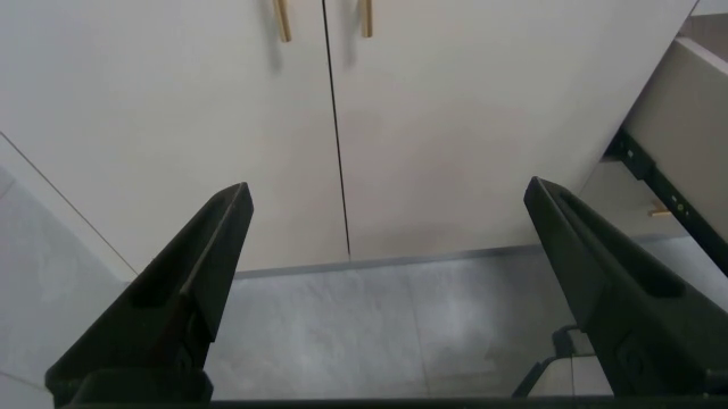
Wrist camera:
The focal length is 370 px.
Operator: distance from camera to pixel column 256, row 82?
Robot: 15.2 inches, roughly.
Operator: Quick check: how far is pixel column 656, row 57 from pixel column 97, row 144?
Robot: It comes to 25.9 inches.
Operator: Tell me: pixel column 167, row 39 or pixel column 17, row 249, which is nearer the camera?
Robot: I'd say pixel column 167, row 39.
